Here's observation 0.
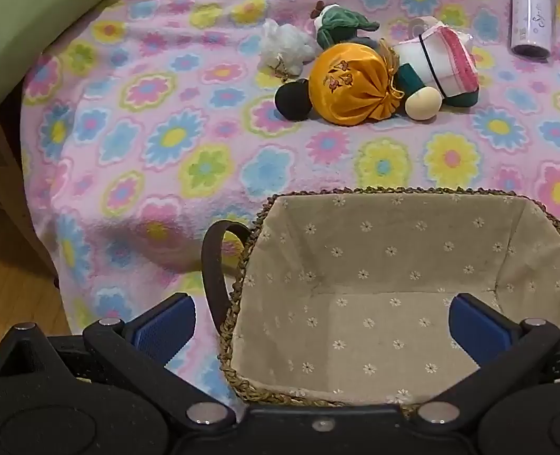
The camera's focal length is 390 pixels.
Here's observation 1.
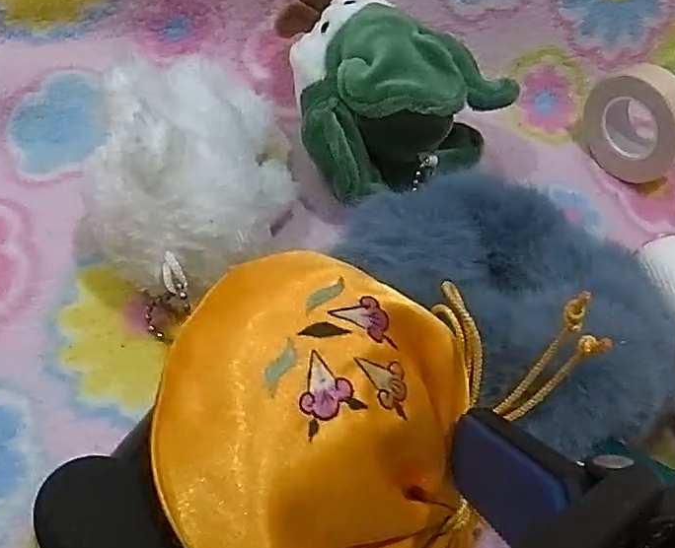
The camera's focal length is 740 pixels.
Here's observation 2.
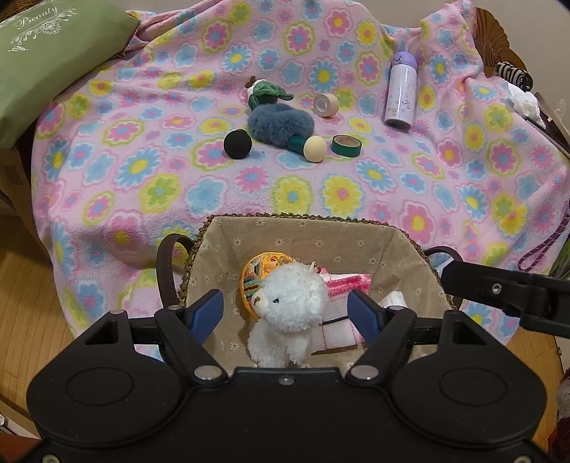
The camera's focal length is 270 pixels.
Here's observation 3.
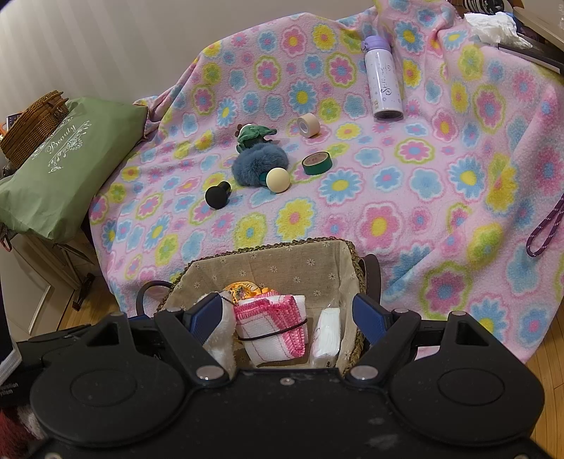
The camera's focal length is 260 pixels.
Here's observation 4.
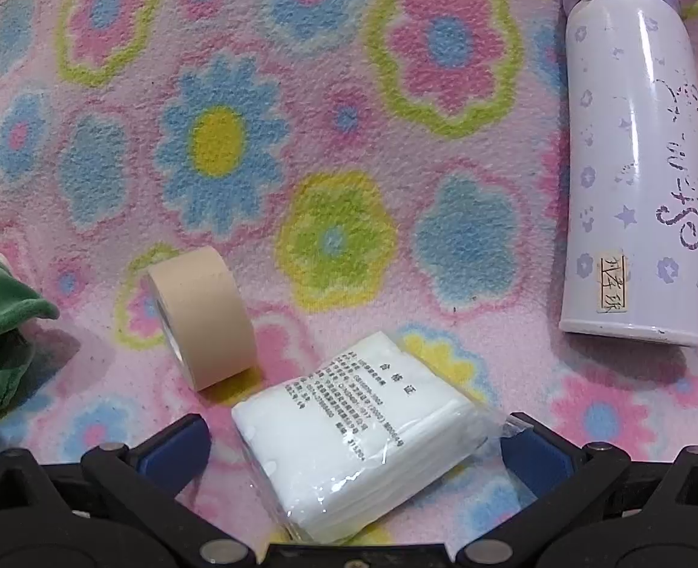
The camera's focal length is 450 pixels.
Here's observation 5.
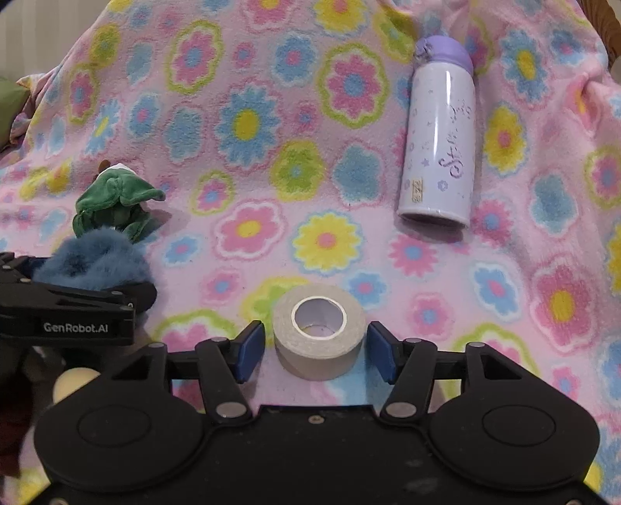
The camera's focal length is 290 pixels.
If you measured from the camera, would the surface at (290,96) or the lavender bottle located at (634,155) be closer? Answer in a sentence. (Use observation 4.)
I'd say the lavender bottle located at (634,155).
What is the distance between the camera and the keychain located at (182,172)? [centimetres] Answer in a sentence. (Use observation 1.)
The keychain located at (182,172) sits about 18.8 cm away.
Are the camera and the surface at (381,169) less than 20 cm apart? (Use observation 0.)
No
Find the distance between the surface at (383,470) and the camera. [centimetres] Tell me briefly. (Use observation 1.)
About 13.0 cm.
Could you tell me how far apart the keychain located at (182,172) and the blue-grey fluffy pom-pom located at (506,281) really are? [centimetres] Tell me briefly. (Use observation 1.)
Looks like 9.1 cm.
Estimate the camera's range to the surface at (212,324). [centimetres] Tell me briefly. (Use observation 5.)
Roughly 16.5 cm.
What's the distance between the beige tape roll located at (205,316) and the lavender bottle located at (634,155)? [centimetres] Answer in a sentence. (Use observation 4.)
The distance is about 15.8 cm.
